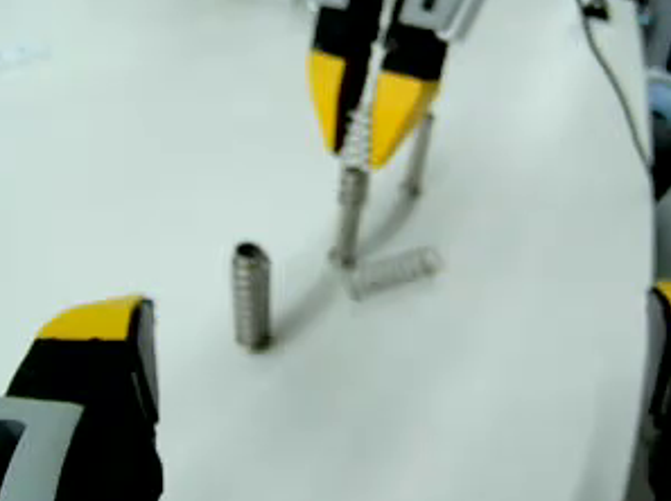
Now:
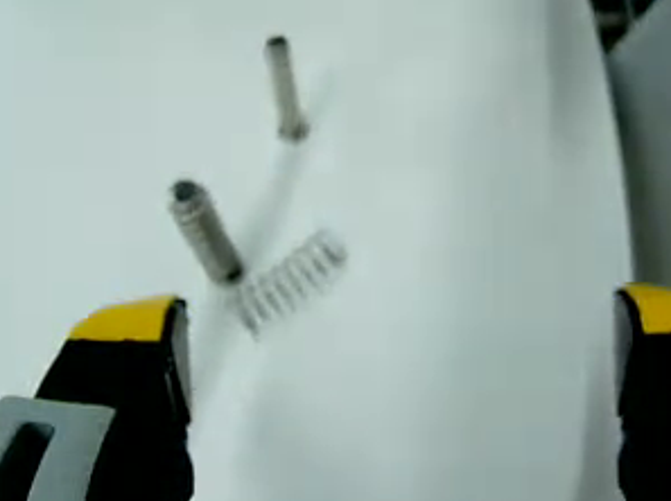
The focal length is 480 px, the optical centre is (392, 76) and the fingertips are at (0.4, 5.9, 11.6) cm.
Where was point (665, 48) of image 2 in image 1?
out of view
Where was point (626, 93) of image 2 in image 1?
[664, 234]
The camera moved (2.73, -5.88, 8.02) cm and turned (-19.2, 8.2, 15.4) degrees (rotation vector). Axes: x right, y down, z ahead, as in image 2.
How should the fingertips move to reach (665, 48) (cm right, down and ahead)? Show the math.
In image 1: out of view, so can't triangulate
Estimated depth ≈ 25.7 cm
Right of the camera ≈ 16.5 cm
Down from the camera ≈ -1.7 cm
Offset = (right, down, depth) - fingertips = (16.5, -1.7, 25.7) - (0.4, 5.9, 11.6) = (16.1, -7.6, 14.1) cm
Between the fingers? no
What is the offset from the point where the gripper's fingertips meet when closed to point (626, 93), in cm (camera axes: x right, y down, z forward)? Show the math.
In image 1: (664, 234)
Lens distortion: too large to triangulate
Estimated depth ≈ 28.1 cm
Right of the camera ≈ 15.0 cm
Down from the camera ≈ 1.1 cm
Offset = (right, down, depth) - fingertips = (15.0, 1.1, 28.1) - (0.4, 5.9, 11.6) = (14.6, -4.8, 16.5) cm
Between the fingers? no
